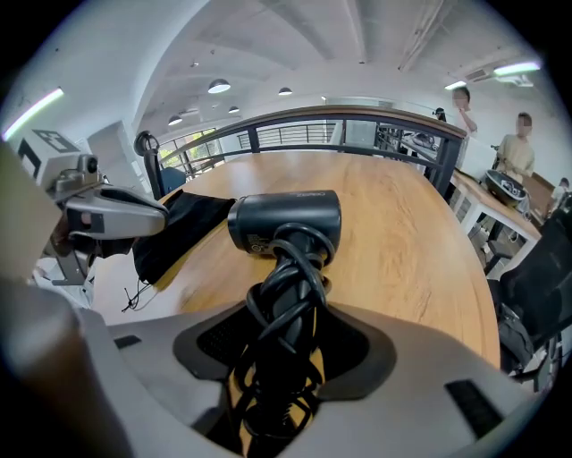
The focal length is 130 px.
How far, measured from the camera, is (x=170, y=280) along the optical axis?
0.161m

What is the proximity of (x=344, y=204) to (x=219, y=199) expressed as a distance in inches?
10.84

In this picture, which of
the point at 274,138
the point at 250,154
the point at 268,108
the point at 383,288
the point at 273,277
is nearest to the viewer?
the point at 273,277

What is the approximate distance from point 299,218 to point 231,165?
67.8 cm

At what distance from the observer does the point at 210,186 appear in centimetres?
43.6

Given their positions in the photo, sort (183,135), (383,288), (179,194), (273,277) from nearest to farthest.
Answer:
(273,277) → (383,288) → (179,194) → (183,135)

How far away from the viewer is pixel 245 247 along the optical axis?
131 millimetres

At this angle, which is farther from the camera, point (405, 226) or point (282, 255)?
point (405, 226)

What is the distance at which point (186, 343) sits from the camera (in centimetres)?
3.6

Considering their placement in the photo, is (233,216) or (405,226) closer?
(233,216)

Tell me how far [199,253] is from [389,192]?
0.411m

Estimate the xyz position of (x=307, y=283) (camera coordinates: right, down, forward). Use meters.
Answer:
(0.015, 0.033, 0.086)

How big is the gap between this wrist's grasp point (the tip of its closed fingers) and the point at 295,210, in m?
0.075

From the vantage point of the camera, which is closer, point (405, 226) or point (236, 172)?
point (405, 226)

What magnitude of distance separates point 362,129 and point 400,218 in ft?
20.127

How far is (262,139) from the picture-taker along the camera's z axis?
5.539 metres

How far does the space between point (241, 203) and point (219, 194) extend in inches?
11.37

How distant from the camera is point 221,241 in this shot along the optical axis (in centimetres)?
21.2

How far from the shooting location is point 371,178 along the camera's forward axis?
0.332 meters

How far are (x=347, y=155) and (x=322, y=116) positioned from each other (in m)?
0.288

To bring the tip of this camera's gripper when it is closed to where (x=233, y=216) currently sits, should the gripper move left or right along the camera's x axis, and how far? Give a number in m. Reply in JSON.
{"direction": "left", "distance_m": 0.044}

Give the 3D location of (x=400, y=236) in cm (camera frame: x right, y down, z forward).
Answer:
(17.6, 0.5, 17.0)

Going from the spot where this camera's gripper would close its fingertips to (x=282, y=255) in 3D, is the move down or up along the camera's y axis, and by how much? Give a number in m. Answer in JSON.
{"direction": "up", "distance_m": 0.036}

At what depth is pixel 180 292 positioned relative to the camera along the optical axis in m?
0.147

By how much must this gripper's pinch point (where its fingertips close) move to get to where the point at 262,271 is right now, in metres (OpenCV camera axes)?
(-0.022, -0.006, 0.054)

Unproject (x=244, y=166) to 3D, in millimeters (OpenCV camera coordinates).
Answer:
(-189, -303, 562)

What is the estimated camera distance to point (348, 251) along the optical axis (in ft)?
0.544
